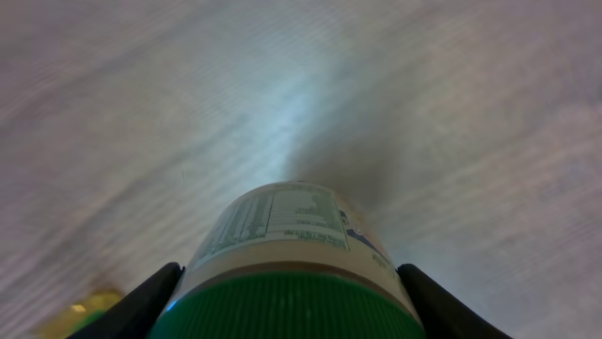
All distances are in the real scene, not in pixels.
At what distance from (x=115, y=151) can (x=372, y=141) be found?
21.2 cm

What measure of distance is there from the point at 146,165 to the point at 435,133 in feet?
0.77

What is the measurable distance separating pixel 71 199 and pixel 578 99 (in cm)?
41.6

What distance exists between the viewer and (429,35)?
23.2 cm

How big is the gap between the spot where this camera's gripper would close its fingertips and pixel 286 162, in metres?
0.16

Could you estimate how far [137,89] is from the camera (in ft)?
0.81

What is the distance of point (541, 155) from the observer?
0.23 meters

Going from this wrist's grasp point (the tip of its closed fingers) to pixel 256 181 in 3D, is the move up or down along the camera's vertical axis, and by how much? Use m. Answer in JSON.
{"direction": "up", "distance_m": 0.024}

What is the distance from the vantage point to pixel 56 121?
254 mm

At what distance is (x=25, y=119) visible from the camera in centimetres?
25.6

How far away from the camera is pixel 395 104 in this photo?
0.24 m

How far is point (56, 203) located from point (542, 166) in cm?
40.1

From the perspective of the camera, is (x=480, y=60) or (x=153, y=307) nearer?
(x=153, y=307)

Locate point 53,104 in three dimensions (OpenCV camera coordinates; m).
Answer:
(-0.206, -0.053, 0.253)

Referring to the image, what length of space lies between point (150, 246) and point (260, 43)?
19.2cm

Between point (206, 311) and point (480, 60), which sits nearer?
point (206, 311)

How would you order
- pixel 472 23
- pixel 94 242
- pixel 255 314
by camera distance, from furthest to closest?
pixel 94 242
pixel 472 23
pixel 255 314

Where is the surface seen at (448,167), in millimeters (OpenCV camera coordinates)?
(118, -1, 240)

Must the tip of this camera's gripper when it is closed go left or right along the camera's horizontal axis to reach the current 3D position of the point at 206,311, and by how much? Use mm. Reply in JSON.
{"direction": "left", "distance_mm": 19}

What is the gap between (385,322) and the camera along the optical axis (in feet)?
0.20

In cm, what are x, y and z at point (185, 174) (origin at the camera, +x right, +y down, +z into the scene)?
(-9.3, 0.6, 25.2)

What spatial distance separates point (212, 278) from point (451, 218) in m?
0.22

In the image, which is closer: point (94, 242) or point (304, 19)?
point (304, 19)

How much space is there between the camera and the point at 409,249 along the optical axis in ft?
0.81

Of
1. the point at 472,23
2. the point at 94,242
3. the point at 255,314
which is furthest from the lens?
the point at 94,242

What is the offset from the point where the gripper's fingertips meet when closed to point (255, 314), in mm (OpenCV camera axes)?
(-8, -7, -36)

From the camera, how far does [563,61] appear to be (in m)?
0.23
